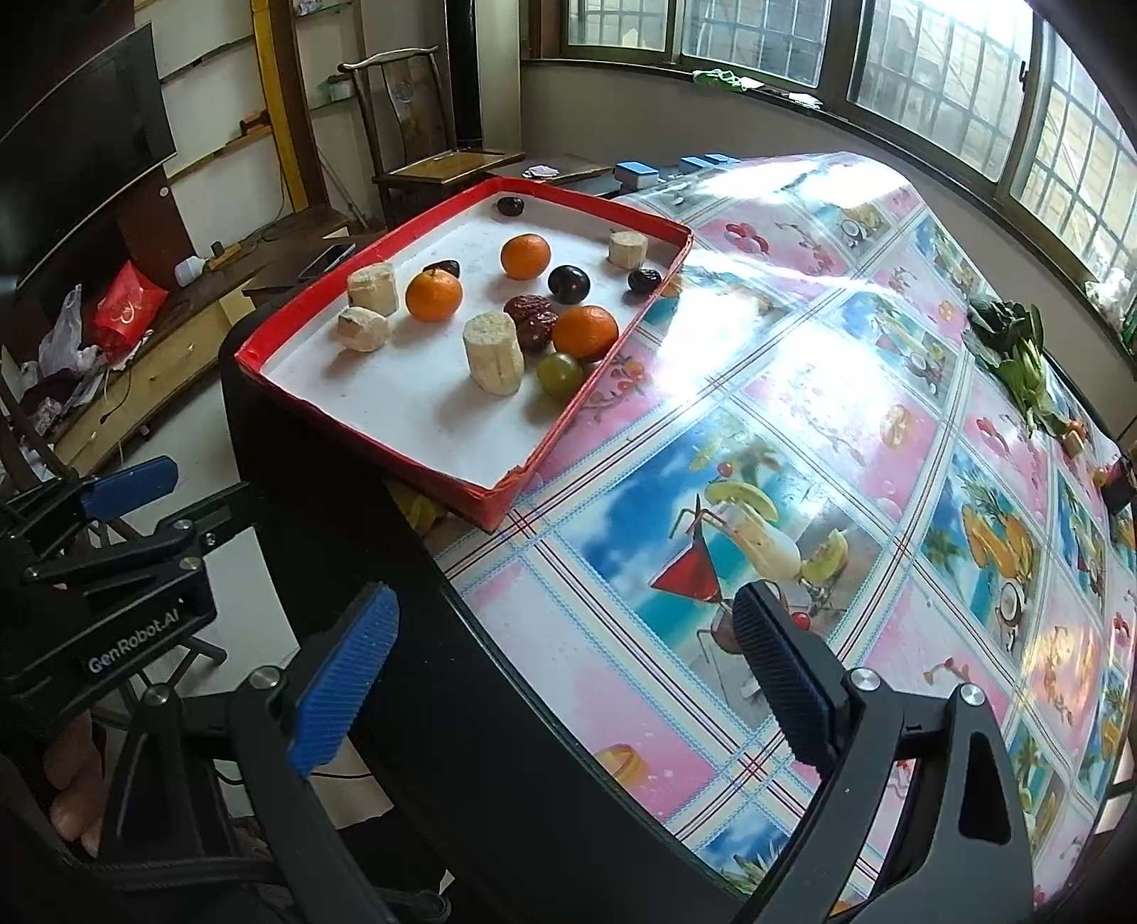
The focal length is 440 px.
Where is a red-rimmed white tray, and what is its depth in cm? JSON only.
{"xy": [408, 402], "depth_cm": 22.4}
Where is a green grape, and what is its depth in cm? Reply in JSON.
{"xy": [558, 373], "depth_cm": 21.9}
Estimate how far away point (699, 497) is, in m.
0.21
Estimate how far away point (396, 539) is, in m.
0.19
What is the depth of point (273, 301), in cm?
30.2
